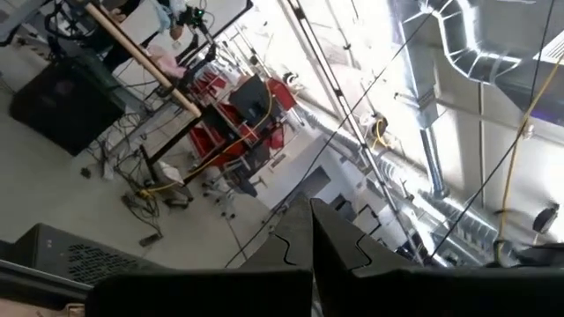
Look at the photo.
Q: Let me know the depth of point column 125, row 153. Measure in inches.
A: Roughly 95.2 inches from the viewpoint.
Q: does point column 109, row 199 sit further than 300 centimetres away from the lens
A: No
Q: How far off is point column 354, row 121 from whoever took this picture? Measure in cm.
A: It's 416.1 centimetres away.
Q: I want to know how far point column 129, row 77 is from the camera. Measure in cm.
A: Close to 257.9 centimetres.
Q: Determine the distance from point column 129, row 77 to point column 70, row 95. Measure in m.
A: That's roughly 0.825 metres.
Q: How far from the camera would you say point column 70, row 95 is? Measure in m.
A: The camera is 1.825 metres from point column 70, row 95.
